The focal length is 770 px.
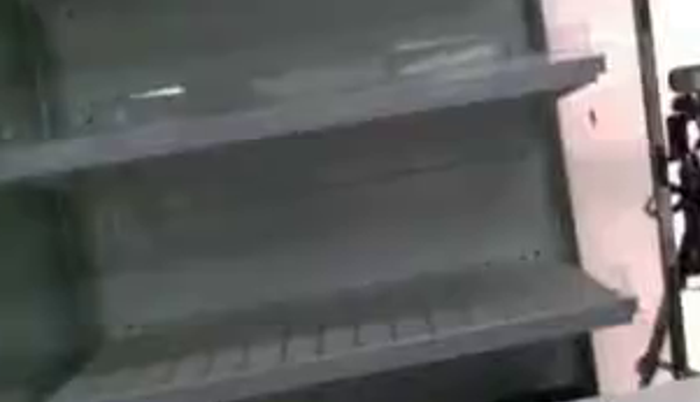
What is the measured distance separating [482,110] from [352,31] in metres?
0.286

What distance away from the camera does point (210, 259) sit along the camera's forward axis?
144.7cm

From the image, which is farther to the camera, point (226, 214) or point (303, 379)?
point (226, 214)

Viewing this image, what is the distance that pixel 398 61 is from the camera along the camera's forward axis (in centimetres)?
146.3

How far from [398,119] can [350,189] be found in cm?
15.9

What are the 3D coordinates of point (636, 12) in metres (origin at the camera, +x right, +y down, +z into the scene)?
(0.383, -0.251, 1.009)

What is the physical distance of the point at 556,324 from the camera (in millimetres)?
1104

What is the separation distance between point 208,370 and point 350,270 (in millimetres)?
390

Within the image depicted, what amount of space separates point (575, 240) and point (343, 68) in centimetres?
55.1

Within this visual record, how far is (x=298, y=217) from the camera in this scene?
1446 mm

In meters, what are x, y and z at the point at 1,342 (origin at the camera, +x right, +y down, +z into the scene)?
(-0.486, 0.200, 1.105)

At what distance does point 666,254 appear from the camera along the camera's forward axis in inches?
39.49

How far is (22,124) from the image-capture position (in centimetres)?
134.3

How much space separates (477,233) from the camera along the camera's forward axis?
145.8 centimetres

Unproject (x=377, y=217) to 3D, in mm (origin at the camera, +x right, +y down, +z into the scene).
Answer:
(56, 32, 1450)

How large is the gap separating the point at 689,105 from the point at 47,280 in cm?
112.4

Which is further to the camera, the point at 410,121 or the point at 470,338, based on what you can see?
the point at 410,121

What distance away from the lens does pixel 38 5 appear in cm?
143.5

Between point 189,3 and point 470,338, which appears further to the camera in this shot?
point 189,3

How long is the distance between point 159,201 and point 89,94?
0.232 metres

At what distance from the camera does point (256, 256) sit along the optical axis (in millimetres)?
1449
